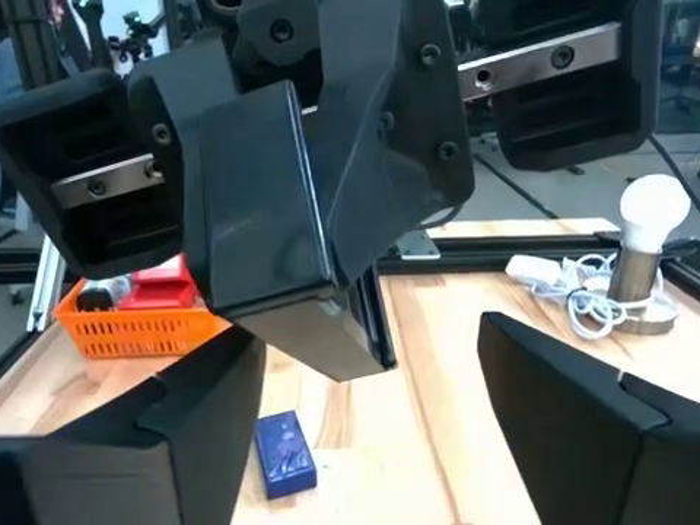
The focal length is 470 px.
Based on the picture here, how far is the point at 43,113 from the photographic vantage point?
0.439 feet

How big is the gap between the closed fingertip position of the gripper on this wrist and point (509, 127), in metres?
0.07

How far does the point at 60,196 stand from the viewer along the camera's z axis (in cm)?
14.7

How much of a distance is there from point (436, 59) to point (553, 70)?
40 millimetres

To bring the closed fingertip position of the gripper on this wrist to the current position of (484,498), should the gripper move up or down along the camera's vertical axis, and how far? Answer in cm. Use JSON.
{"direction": "down", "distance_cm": 13.9}

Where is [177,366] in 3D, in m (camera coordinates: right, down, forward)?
(-0.029, 0.017, 0.078)

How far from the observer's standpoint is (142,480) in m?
0.05

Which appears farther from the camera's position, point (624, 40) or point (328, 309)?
point (624, 40)

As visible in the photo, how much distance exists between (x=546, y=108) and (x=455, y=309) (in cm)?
42.5

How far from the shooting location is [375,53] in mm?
101

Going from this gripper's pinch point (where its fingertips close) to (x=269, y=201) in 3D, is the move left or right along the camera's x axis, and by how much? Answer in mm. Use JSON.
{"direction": "left", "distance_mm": 21}

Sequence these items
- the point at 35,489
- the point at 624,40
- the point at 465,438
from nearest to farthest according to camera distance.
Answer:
the point at 35,489, the point at 624,40, the point at 465,438

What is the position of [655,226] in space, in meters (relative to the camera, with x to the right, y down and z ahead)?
(0.304, -0.035, 0.479)

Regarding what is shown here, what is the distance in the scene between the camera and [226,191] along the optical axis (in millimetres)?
82

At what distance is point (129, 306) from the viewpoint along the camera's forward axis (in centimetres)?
43.9

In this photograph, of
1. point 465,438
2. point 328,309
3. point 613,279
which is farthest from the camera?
point 613,279

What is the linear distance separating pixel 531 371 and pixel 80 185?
0.449 ft

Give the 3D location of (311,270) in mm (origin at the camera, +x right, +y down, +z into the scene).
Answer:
(-6, 1, 72)

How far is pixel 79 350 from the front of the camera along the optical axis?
1.487 feet

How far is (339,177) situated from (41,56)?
1.822 ft

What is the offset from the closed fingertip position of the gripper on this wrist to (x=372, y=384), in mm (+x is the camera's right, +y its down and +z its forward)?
(12, 90, 317)

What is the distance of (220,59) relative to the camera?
11.4cm

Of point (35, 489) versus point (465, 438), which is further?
point (465, 438)

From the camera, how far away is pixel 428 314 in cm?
53.5

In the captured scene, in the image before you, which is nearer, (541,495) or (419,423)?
(541,495)

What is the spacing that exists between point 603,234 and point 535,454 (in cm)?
67.6

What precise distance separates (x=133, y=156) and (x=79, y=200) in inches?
0.92
